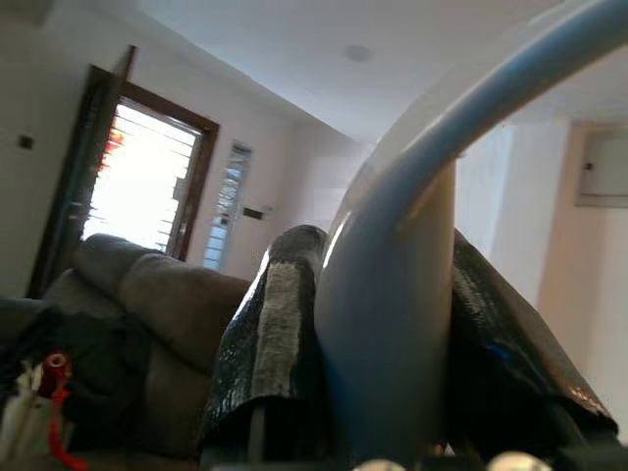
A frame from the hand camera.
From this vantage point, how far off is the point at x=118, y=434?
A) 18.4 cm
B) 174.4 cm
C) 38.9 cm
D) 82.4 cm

D

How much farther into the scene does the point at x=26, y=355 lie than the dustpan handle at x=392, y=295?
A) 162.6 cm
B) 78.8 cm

B

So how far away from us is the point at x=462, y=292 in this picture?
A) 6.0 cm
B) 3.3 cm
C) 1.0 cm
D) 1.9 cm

A

